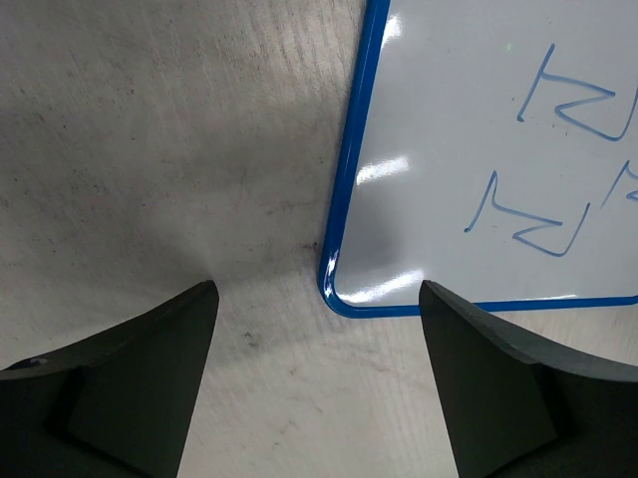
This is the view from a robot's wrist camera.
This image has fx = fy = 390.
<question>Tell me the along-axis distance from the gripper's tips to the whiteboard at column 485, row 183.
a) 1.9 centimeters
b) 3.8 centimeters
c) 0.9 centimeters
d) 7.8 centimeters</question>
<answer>b</answer>
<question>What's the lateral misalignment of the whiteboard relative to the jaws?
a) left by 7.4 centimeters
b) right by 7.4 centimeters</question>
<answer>b</answer>
